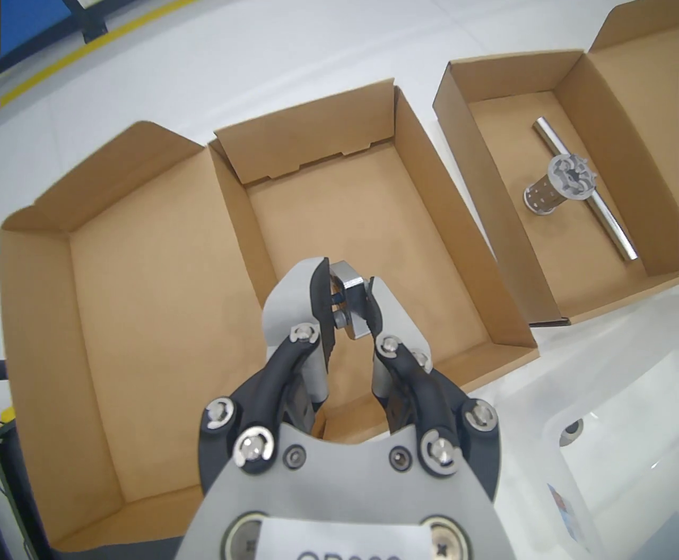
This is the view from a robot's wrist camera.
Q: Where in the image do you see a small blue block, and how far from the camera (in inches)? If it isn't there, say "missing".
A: missing
